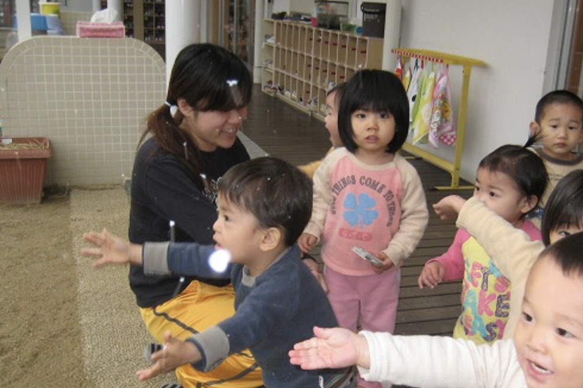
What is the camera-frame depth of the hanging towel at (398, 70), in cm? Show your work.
Edge pixels: (398, 57), (398, 79)
Real size across the line of sight ≈ 21.9 cm
Size in the image = 79 − 57 = 22 px
Focal length ≈ 680 px
Distance from the camera = focal length × real size / size in the image = 680 × 21.9 / 22 = 676.9 cm
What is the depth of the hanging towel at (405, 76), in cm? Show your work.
Edge pixels: (407, 60), (407, 93)
Real size across the line of sight ≈ 31.9 cm
Size in the image = 93 − 60 = 33 px
Distance from the camera = focal length × real size / size in the image = 680 × 31.9 / 33 = 657.3 cm
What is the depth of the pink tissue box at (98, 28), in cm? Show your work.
Edge pixels: (76, 29), (125, 29)
Real size across the line of sight ≈ 37.8 cm
Size in the image = 125 − 76 = 49 px
Distance from the camera = focal length × real size / size in the image = 680 × 37.8 / 49 = 524.6 cm
